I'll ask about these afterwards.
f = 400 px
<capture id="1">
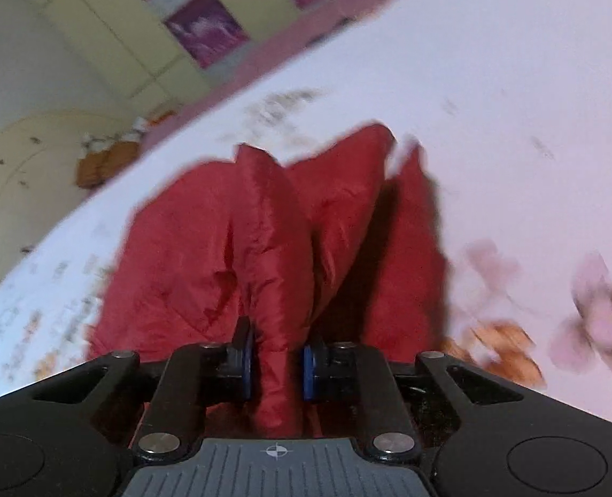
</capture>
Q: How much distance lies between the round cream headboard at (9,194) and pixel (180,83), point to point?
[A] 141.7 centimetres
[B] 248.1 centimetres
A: [A] 141.7 centimetres
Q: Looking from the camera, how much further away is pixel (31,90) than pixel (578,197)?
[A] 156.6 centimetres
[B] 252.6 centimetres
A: [A] 156.6 centimetres
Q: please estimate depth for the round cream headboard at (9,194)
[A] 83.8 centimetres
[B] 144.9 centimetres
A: [B] 144.9 centimetres
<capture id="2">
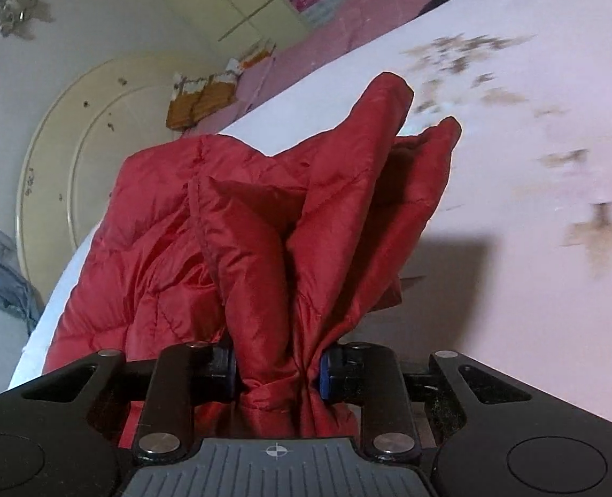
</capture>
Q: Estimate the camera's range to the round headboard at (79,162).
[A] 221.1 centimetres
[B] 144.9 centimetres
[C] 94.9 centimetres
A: [B] 144.9 centimetres
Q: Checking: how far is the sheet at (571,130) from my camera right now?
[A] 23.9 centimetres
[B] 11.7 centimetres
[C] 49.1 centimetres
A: [A] 23.9 centimetres
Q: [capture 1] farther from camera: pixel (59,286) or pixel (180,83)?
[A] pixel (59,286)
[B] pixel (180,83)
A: [B] pixel (180,83)
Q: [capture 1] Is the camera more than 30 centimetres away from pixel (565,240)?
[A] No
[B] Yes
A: [A] No
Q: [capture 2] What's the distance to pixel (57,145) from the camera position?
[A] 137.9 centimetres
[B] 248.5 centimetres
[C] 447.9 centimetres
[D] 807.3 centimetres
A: [A] 137.9 centimetres
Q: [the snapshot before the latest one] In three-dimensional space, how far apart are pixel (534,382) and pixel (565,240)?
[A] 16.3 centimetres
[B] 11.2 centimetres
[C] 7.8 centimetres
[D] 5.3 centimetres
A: [C] 7.8 centimetres
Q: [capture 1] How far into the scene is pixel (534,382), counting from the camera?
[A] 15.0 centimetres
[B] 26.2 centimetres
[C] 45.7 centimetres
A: [A] 15.0 centimetres
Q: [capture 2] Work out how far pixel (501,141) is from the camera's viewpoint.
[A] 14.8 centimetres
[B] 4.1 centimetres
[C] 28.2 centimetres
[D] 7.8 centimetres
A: [C] 28.2 centimetres
